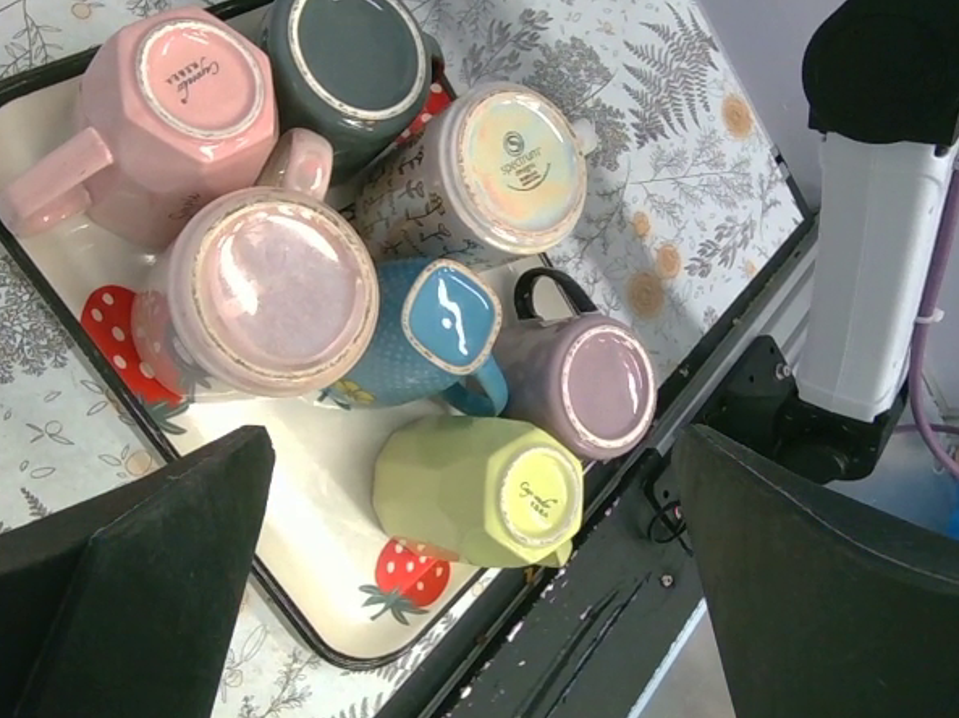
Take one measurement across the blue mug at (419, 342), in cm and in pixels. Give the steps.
Real size ≈ 7.1 cm
Opposite edges: (416, 398), (425, 259)
Size in pixels = √((425 − 416)² + (398 − 259)²) = 139 px
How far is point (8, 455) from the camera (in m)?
0.317
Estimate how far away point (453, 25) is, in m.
0.474
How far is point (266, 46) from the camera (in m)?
0.320
